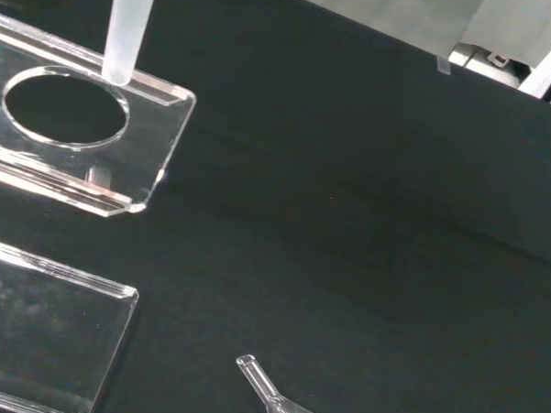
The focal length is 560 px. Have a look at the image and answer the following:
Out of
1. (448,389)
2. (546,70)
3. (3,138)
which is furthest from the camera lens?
(546,70)

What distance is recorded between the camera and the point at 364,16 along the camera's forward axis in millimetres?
1218

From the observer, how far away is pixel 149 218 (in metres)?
0.434

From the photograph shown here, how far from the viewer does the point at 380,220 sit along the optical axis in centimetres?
52.8

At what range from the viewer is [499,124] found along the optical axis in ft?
2.398

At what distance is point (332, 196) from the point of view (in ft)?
1.728

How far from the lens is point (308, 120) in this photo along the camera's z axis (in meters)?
0.593

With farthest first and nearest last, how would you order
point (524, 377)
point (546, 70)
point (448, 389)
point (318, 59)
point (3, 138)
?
point (546, 70) > point (318, 59) > point (524, 377) > point (448, 389) > point (3, 138)

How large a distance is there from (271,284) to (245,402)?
98mm

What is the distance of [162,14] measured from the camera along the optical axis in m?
0.627

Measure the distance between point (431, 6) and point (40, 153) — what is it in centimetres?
117.2

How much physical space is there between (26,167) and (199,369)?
21.4cm

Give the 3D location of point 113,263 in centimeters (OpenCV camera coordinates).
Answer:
(-11.5, 4.0, 39.7)

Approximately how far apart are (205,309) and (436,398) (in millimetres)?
184

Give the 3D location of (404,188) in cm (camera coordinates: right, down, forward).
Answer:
(13.2, -1.9, 57.3)

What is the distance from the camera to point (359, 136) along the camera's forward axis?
0.606 m

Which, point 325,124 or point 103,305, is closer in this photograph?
point 103,305

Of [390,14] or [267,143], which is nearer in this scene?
[267,143]

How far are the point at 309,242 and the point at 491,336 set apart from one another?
174 mm

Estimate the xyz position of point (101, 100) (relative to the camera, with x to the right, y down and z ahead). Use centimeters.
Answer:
(-7.0, -4.3, 22.8)

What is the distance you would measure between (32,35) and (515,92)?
73.1 cm

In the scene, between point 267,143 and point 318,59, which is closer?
point 267,143

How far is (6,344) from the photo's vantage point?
1.096 feet
